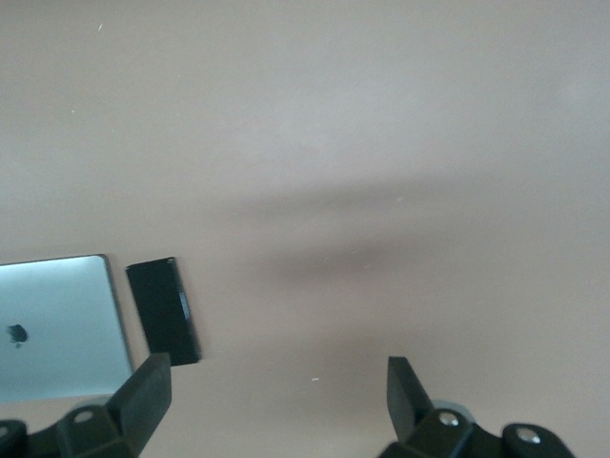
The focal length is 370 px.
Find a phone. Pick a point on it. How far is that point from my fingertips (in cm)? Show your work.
Where the fingertips would meet: at (283, 364), depth ≈ 16.4 cm
Phone: at (157, 290), depth ≈ 51.8 cm
Forward = object depth − fingertip depth = 51.8 − 16.4 = 35.4 cm
Right of the fingertips ≈ -20.0 cm
Down from the fingertips ≈ 2.5 cm
Distance = √(forward² + right² + down²) = √(35.4² + (-20.0)² + 2.5²) = 40.7 cm
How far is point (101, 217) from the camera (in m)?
0.51
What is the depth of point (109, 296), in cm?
52.0
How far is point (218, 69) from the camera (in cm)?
46.0
